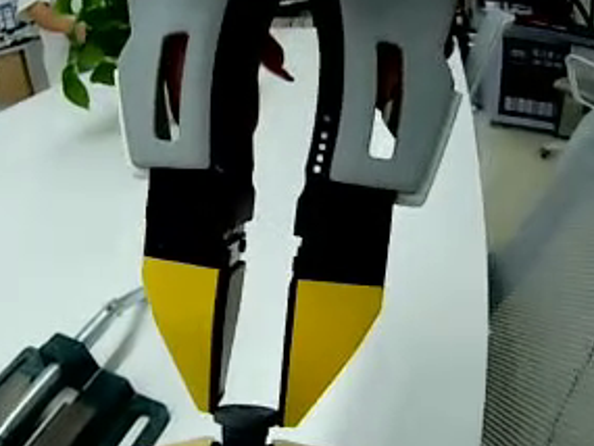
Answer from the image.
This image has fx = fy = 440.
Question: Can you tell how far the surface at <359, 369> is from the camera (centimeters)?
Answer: I'd say 27.6 centimeters.

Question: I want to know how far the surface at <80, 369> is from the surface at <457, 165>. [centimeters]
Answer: Around 48.4 centimeters, point to point.

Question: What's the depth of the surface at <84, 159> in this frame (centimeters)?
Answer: I'd estimate 62.3 centimeters.

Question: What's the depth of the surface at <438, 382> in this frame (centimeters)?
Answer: I'd estimate 26.4 centimeters.

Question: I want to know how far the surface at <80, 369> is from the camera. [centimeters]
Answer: I'd say 23.6 centimeters.

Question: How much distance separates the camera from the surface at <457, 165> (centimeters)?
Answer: Roughly 54.0 centimeters.

